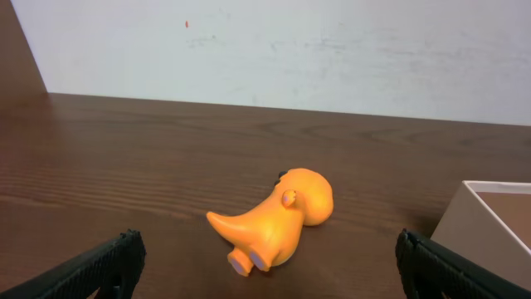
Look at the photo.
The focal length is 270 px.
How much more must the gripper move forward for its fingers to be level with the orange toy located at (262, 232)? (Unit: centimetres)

11.0

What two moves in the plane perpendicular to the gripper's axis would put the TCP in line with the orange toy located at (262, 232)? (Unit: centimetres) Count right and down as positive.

[-0.4, 9.7]

